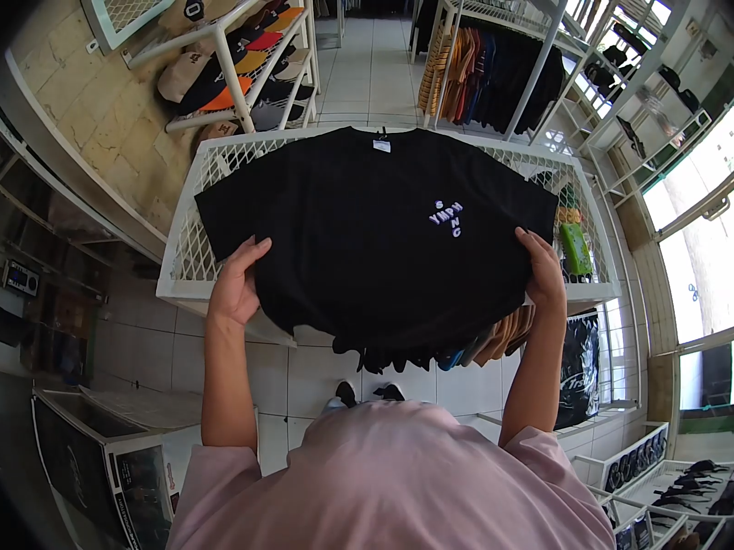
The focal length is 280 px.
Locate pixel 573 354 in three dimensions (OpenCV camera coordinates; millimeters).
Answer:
(741, 289, 791)

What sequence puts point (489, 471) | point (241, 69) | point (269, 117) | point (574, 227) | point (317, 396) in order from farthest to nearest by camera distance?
point (317, 396) > point (269, 117) > point (241, 69) > point (574, 227) > point (489, 471)

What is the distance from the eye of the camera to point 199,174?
0.524 meters

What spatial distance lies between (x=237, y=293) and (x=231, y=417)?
0.573 feet

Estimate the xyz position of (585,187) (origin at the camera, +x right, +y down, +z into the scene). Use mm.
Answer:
(549, -223, 530)

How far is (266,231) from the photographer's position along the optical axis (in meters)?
0.462

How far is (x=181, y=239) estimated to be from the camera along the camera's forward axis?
18.81 inches

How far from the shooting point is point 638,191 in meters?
1.468

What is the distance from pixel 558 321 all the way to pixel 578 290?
20.1 centimetres

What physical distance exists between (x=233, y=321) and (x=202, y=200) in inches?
12.05

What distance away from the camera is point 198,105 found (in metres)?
0.556

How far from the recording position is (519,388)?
0.368m

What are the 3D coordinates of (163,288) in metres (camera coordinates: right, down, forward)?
(-0.389, 0.027, 0.438)

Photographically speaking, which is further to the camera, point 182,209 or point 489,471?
point 182,209

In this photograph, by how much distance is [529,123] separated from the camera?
5.151 feet

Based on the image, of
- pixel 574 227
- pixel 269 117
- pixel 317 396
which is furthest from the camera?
pixel 317 396

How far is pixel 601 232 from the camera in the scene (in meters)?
0.494

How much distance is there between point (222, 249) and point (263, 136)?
0.970 ft

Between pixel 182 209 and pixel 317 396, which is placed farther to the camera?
pixel 317 396

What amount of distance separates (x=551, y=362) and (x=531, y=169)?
436 millimetres

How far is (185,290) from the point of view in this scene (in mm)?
441

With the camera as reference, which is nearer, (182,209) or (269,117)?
(182,209)

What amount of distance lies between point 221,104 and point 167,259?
0.443 metres
